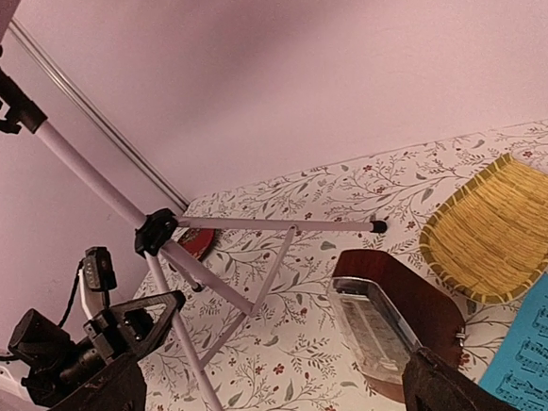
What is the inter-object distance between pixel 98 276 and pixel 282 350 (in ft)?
0.880

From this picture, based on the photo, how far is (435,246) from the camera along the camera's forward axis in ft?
1.199

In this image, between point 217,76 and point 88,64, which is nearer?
point 217,76

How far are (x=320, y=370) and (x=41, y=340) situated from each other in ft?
1.129

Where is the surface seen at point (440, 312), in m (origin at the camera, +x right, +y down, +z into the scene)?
(0.145, 0.093, 0.243)

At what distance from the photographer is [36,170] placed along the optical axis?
0.694 metres

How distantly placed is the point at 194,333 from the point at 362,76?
0.549 meters

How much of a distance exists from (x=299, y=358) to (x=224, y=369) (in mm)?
139

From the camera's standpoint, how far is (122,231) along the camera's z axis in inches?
34.52

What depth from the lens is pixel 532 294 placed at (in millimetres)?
262

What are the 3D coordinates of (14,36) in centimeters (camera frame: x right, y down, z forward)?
(-75.6, -49.9, 63.3)

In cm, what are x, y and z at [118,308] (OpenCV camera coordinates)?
(-16.9, 11.2, 31.0)

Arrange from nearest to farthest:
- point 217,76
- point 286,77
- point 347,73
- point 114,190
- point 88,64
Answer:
1. point 114,190
2. point 347,73
3. point 286,77
4. point 217,76
5. point 88,64

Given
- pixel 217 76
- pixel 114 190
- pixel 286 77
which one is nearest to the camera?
pixel 114 190

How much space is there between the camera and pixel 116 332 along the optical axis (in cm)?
30.2

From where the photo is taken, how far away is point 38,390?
28.9 cm

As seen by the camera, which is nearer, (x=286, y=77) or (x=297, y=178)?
(x=286, y=77)

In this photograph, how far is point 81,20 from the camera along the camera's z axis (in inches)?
22.72

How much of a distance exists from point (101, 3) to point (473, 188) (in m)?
0.774

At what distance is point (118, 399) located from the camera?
0.240 ft

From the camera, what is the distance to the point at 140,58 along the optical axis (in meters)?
0.627

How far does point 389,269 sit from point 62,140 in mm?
317

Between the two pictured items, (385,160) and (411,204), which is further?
(385,160)
